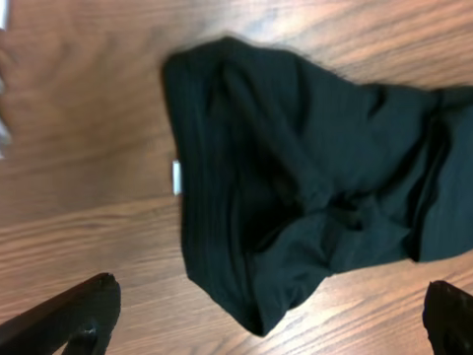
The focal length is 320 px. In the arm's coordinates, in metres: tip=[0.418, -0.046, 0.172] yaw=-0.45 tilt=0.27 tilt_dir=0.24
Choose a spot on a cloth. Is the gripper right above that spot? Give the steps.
Cloth: at (348, 177)
Going straight down, the gripper lands at: (228, 160)
Gap right in the image ≈ 0.096 m
Gap up in the image ≈ -0.012 m
Image right, in the arm's axes = (cos(yaw), sin(yaw)) = (cos(-0.45), sin(-0.45)) = (0.900, -0.435)
Image up, in the arm's axes = (-sin(yaw), cos(yaw)) = (0.435, 0.900)
Move = gap right · image right + gap up · image up = 0.096 · (0.900, -0.435) + (-0.012) · (0.435, 0.900) = (0.081, -0.053) m
Target = tip + move = (0.418, -0.046) + (0.081, -0.053) = (0.499, -0.099) m
Distance to move = √(0.081² + (-0.053)²) = 0.097 m
Lined up (within 0.02 m)? 0.097 ≥ 0.02, so no
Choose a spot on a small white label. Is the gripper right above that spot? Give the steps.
Small white label: at (175, 163)
Going straight down, the gripper lands at: (228, 160)
Gap right in the image ≈ -0.042 m
Gap up in the image ≈ -0.001 m
Image right, in the arm's axes = (cos(yaw), sin(yaw)) = (cos(-0.45), sin(-0.45)) = (0.900, -0.435)
Image up, in the arm's axes = (-sin(yaw), cos(yaw)) = (0.435, 0.900)
Move = gap right · image right + gap up · image up = -0.042 · (0.900, -0.435) + (-0.001) · (0.435, 0.900) = (-0.038, 0.017) m
Target = tip + move = (0.418, -0.046) + (-0.038, 0.017) = (0.380, -0.029) m
Distance to move = √((-0.038)² + 0.017²) = 0.042 m
Lined up (within 0.02 m)? 0.042 ≥ 0.02, so no
